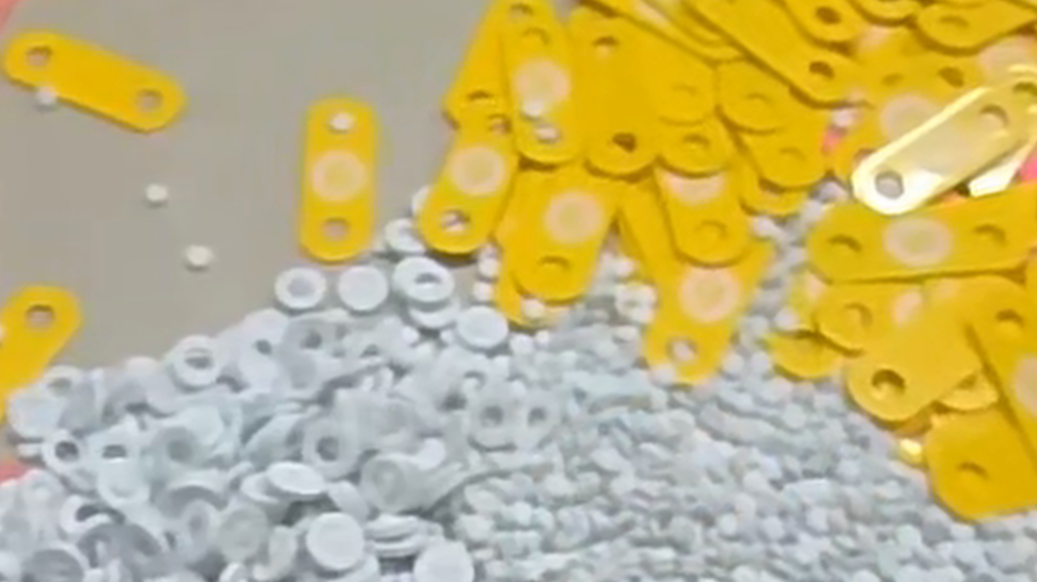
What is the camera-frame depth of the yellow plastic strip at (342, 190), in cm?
49.3
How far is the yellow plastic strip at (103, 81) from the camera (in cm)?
51.5
